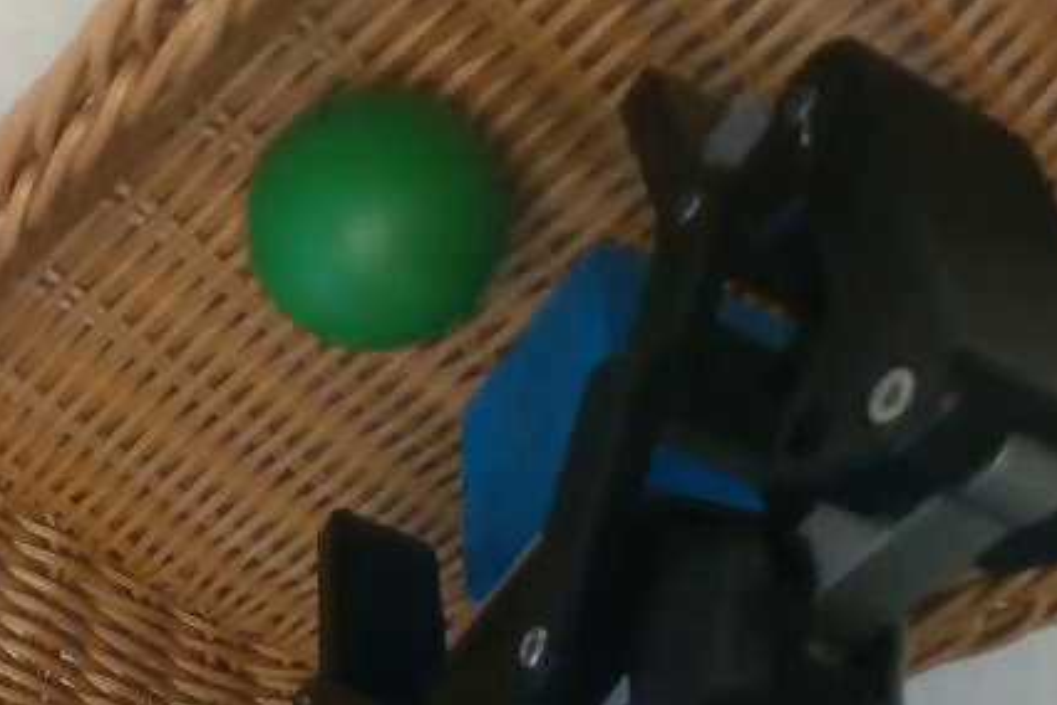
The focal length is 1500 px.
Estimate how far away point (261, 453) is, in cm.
32.6
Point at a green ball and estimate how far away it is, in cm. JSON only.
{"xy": [378, 199], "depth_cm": 24.2}
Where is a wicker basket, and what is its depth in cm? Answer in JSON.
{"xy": [16, 510], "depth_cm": 34.8}
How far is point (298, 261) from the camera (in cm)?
25.0
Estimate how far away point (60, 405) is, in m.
0.32
